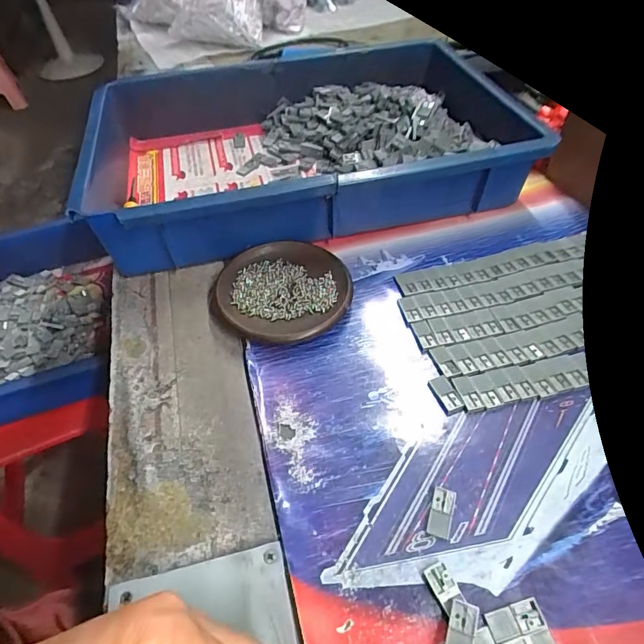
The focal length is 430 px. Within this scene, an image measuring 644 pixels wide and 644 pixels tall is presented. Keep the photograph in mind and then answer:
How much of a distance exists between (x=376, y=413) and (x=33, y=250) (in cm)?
59.4

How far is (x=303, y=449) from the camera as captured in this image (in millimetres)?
287

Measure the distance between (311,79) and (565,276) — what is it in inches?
15.20

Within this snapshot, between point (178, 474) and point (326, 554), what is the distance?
0.108 m

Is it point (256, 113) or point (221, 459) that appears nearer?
point (221, 459)

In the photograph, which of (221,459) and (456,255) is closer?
(221,459)

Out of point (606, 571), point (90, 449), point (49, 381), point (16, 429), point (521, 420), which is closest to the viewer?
point (606, 571)

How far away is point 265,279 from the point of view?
379 mm

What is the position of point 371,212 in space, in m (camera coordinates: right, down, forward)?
(0.046, -0.102, 0.404)

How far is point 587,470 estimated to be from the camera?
27.4 cm

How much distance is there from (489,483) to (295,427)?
129 mm

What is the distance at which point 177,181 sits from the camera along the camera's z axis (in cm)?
50.1

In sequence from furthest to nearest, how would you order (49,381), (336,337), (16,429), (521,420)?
(16,429) → (49,381) → (336,337) → (521,420)

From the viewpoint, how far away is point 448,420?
0.299 m

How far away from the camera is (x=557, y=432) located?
291mm

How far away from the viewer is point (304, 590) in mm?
235

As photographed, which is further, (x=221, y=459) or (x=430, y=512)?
(x=221, y=459)

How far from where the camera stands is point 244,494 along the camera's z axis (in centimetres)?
27.3

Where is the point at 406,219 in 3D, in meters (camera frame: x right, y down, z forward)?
(0.083, -0.101, 0.426)

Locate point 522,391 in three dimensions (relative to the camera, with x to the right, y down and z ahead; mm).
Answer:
(144, 50, 311)

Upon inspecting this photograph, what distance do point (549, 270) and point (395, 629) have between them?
0.309m

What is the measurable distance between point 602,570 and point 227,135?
56.5 cm

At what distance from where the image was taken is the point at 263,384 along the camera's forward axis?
32.0cm
